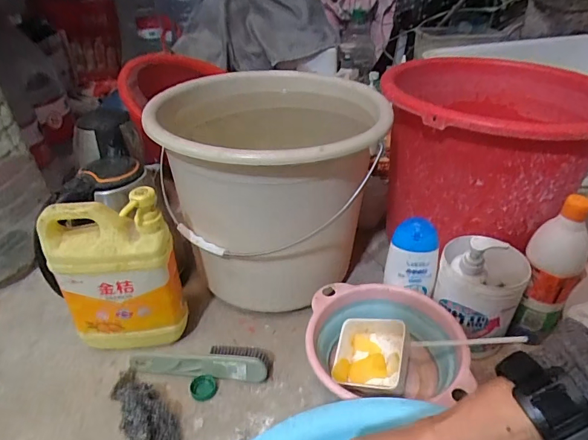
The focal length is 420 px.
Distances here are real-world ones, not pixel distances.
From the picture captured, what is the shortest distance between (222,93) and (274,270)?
33.5 centimetres

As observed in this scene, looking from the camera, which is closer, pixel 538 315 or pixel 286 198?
pixel 286 198

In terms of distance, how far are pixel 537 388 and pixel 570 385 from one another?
0.02 meters

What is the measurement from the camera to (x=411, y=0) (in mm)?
1350

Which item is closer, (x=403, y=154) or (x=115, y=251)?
(x=115, y=251)

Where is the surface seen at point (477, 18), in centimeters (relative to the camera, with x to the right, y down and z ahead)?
(59.3, -65.2, 136.2)

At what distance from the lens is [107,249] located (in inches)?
19.73

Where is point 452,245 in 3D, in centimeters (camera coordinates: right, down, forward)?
(21.7, 3.6, 57.9)

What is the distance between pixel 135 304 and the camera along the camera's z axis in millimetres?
551

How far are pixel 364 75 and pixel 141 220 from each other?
104.3cm

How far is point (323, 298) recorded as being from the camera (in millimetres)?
569

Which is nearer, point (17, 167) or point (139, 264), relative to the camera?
point (139, 264)

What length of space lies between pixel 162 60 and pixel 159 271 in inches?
33.39

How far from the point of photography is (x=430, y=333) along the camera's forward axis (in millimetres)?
562

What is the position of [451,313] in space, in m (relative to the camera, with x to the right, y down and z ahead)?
(0.203, 0.121, 0.546)

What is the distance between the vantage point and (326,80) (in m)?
0.69

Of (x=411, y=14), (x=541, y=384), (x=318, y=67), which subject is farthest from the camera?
(x=411, y=14)

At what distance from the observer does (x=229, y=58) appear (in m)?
1.15

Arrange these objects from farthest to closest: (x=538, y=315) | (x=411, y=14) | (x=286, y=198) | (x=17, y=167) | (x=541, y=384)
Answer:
(x=411, y=14) > (x=17, y=167) > (x=538, y=315) > (x=286, y=198) > (x=541, y=384)

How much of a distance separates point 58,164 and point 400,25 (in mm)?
1087

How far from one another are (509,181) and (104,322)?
0.57 m

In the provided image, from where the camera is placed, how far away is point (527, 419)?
26.5 cm

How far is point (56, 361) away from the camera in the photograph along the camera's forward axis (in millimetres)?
587
